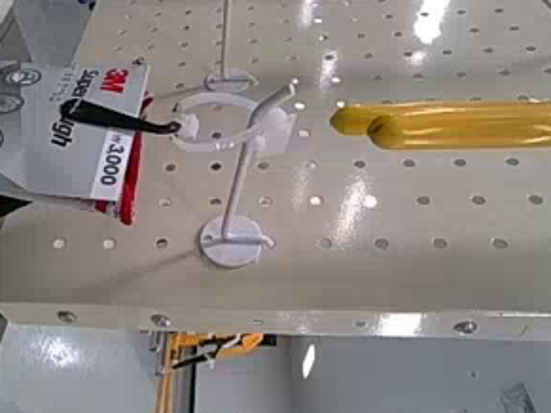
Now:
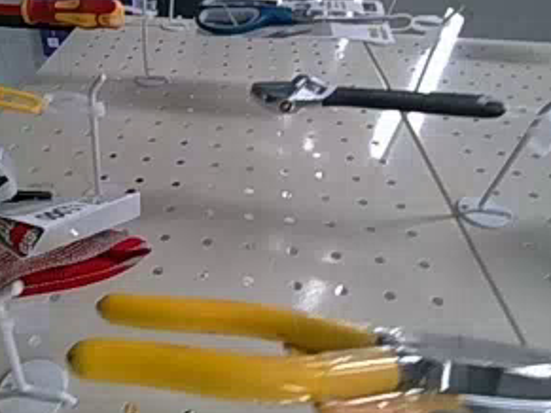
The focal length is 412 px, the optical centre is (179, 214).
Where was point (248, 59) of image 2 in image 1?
out of view
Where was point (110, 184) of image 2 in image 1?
[231, 68]
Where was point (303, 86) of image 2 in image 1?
out of view
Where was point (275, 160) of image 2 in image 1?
[384, 25]
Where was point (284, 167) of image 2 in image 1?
[396, 30]
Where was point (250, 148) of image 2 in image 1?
[354, 18]
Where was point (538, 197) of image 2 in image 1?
out of view
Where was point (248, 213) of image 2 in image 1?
[374, 75]
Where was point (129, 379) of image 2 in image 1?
[436, 140]
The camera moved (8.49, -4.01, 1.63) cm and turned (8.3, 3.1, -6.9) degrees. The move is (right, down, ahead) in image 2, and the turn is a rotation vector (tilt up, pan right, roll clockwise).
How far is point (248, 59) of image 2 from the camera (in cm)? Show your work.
In image 1: out of view, so can't triangulate
Depth by eye: about 50.0 cm
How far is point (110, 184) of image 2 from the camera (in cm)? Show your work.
In image 1: (231, 68)
Lens distortion: small
Corrected for the turn = (231, 68) rotated by (-8.3, -3.1, 6.9) degrees = (220, 138)
Shift in x = 220 - 110 = 110 px
Pixels from centre = 220 - 179 = 41 px
Depth = (focal length * move right - pixels from centre * move ahead) / shift = (412 * 8.49 - 41 * 1.63) / 110 = (3497.88 - 66.83) / 110 = 3431.05 / 110 = 31.2 cm
